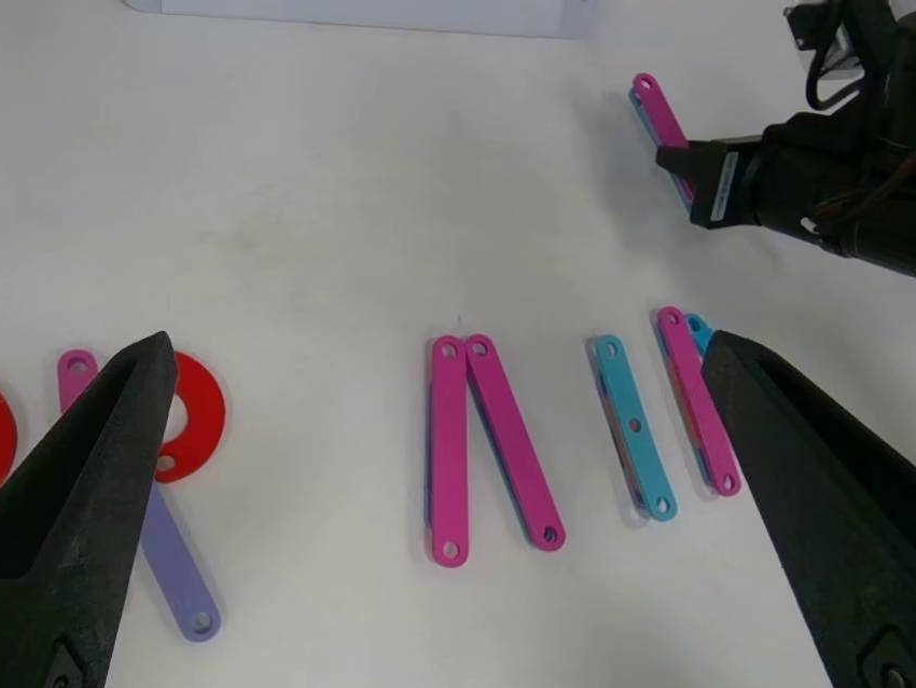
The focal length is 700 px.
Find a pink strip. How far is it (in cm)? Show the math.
Pixel: (515, 451)
Endpoints: (472, 335), (552, 550)
Apparent size = sqrt((552 - 472)**2 + (550 - 335)**2) = 229 px
Actual size ~ 13.0 cm
Depth = focal length * actual size / apparent size = 700 * 13.0 / 229 = 39.7 cm
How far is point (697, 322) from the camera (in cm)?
47.4
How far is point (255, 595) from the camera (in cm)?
33.2
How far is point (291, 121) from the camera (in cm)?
43.2
